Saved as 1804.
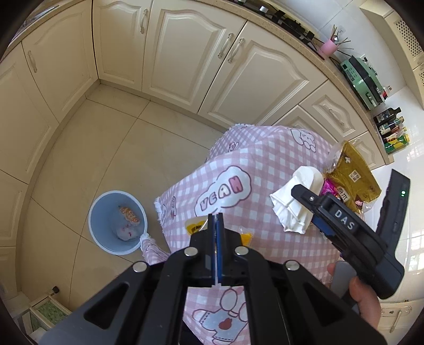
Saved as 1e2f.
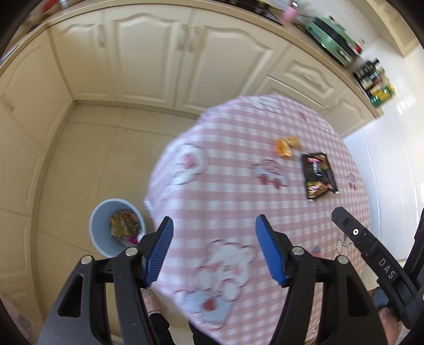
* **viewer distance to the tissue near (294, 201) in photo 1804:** 0.19 m
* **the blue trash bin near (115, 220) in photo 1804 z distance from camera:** 0.69 m
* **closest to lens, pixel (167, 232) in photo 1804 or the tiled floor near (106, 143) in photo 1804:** pixel (167, 232) in photo 1804
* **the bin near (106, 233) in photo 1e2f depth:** 0.61 m
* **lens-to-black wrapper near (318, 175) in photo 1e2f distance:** 0.26 m
